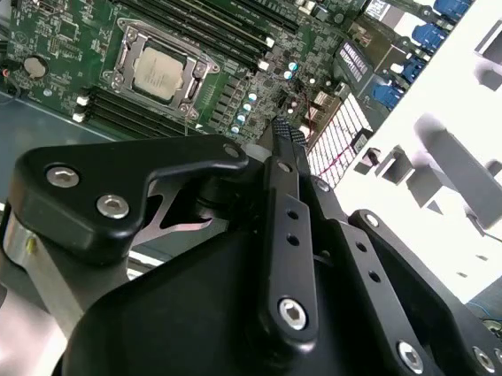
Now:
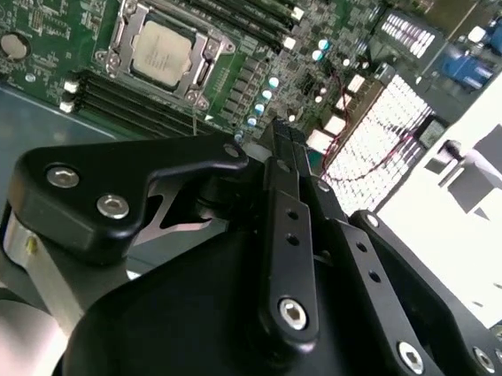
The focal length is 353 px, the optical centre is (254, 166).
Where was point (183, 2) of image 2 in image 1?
[176, 31]
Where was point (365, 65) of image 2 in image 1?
[328, 83]
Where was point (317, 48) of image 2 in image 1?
[287, 69]
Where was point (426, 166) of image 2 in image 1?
[355, 168]
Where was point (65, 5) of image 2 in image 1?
[78, 34]
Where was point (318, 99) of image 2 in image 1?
[290, 111]
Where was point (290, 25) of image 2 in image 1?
[264, 50]
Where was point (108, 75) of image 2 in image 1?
[113, 91]
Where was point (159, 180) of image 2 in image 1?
on the gripper
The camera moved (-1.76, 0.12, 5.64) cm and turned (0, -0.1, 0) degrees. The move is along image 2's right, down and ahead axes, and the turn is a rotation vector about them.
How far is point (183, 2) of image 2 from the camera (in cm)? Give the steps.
In image 1: (176, 31)
Lens distortion: small
With the camera's turn undone = (176, 31) rotated by (0, 0.1, 0) degrees = (177, 31)
Shift in y = 31 - 2 = 29 px
Pixels from centre = 31 - 166 = -135 px
Depth = (focal length * move down - pixels from centre * move ahead) / shift = (353 * 0.12 - (-135) * 5.64) / 29 = (42.36 - (-761.4)) / 29 = 803.76 / 29 = 27.7 cm
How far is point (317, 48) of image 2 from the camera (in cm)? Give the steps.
In image 1: (287, 69)
Lens distortion: small
With the camera's turn undone = (287, 69) rotated by (0, 0.1, 0) degrees = (288, 69)
Shift in x = 288 - 317 = -29 px
Pixels from centre = 288 - 254 = 34 px
Depth = (focal length * move right - pixels from centre * move ahead) / shift = (353 * (-1.76) - 34 * 5.64) / (-29) = (-621.28 - 191.76) / (-29) = -813.04 / (-29) = 28.0 cm
